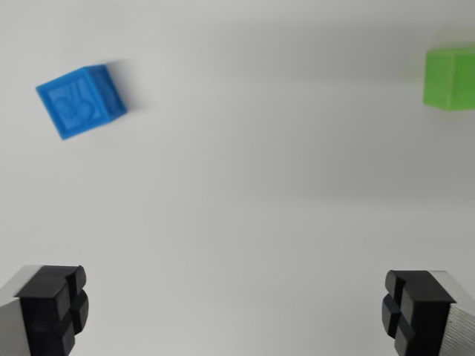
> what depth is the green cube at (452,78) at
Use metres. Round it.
0.34 m, roughly.
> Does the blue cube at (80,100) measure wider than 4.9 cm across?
Yes.
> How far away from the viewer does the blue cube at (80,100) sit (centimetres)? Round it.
That's 36 cm.
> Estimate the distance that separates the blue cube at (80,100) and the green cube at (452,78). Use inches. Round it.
Looks like 14 in.
